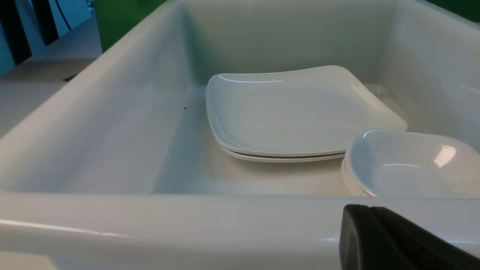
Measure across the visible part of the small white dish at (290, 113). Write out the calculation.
Real span ~ 23.9 cm
Opposite edges: (209, 119), (385, 105)
Span in pixels = sqrt((385 - 209)**2 + (119 - 105)**2) = 177 px
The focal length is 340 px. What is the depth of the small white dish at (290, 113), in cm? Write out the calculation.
Distance = focal length * real span / span in pixels = 340 * 23.9 / 177 = 45.9 cm
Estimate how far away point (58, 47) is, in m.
0.847
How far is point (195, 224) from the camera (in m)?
0.137
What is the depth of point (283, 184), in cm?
37.2
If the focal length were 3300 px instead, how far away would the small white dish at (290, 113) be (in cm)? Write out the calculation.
Distance = focal length * real span / span in pixels = 3300 * 23.9 / 177 = 445.6 cm
